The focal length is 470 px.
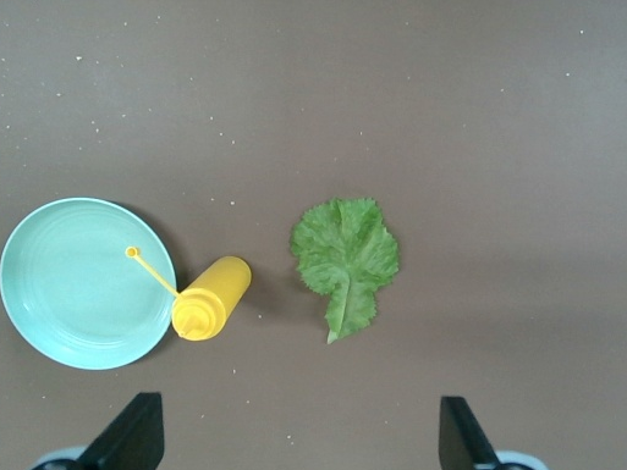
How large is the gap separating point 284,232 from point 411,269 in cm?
15.2

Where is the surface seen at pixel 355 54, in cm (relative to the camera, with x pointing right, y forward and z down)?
(4.5, 50.8, -19.5)

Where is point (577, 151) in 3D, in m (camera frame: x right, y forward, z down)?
(0.295, 0.511, -0.093)

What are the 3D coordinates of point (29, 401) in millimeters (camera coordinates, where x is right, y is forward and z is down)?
(-348, 594, 204)

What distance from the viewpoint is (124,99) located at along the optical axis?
52.8 cm

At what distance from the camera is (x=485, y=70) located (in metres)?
0.503

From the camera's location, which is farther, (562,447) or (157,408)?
(562,447)

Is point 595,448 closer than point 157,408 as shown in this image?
No

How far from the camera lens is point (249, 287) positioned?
21.89 inches

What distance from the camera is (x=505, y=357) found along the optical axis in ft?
1.813

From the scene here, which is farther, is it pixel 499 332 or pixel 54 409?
pixel 54 409

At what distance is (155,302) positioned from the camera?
0.553 metres

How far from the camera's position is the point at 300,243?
54.0cm

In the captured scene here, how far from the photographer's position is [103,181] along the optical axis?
54.4cm

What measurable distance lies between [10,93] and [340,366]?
0.484m

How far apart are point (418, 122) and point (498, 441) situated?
1.309 feet

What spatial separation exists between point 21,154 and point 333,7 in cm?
38.3

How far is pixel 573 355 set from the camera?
1.797 ft

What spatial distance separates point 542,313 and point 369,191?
0.250m

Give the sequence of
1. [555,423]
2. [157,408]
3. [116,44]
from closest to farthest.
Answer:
[157,408] → [116,44] → [555,423]

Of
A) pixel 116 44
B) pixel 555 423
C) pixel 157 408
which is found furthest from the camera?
pixel 555 423

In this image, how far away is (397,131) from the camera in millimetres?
519

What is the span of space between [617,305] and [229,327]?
18.08 inches
